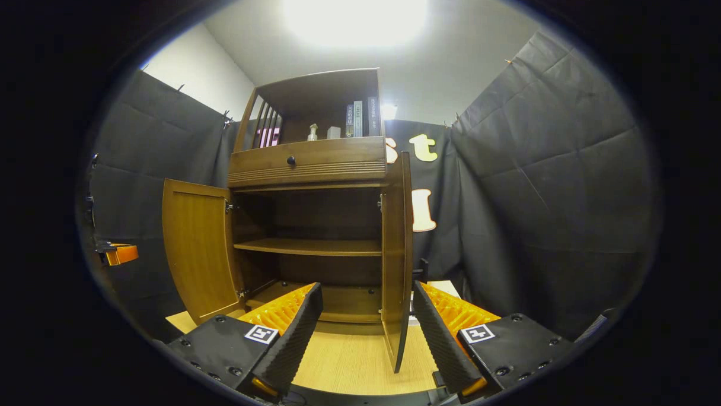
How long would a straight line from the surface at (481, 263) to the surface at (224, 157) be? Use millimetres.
roughly 1800 mm
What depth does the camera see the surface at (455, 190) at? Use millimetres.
1223 mm from the camera.
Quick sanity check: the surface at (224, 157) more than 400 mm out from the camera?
Yes
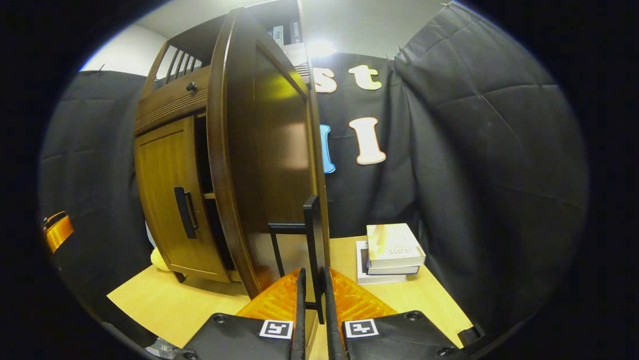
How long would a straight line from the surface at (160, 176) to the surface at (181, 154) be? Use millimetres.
roughly 112 mm
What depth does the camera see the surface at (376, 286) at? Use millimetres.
469 mm from the camera.
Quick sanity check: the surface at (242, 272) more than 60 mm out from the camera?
Yes
